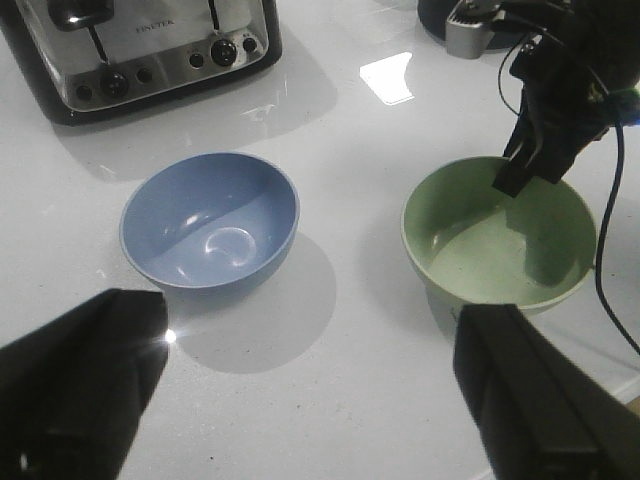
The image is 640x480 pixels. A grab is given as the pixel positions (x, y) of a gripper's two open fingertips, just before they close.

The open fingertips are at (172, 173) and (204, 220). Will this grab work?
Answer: Yes

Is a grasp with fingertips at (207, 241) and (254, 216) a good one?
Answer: No

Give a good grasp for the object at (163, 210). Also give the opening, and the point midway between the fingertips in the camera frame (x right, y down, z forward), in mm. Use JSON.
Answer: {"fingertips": [[245, 235], [322, 250]], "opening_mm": 64, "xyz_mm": [-29, 20, 387]}

